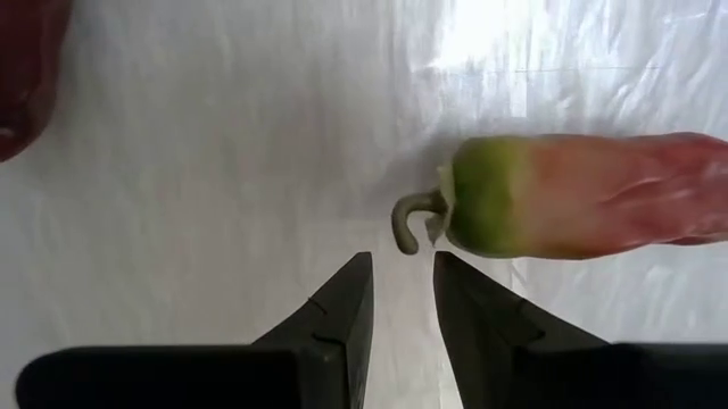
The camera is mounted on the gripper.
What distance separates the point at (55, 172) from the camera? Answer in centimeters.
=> 12.5 centimeters
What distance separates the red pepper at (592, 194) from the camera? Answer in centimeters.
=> 9.9 centimeters
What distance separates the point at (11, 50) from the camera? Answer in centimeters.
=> 9.2 centimeters
